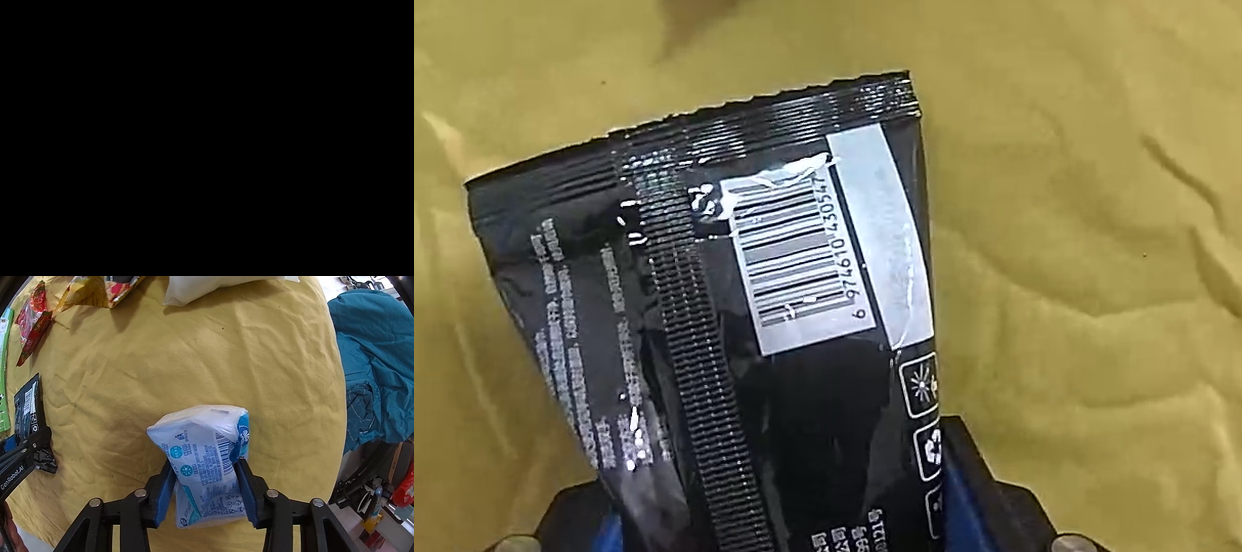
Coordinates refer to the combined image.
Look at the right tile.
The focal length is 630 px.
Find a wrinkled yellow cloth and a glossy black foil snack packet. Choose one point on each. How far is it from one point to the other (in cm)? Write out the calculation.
Wrinkled yellow cloth: pixel (1094, 205), depth ~ 11.2 cm
Glossy black foil snack packet: pixel (745, 346), depth ~ 8.4 cm
Offset in the image plane ~ 6.9 cm
Depth offset = 11.2 - 8.4 = 2.8 cm
Total distance = sqrt(offset in the image plane**2 + depth offset**2) = sqrt(6.9**2 + 2.8**2) = 7.4 cm
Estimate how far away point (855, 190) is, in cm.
8.5
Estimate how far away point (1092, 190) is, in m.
0.112
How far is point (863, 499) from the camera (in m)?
0.087
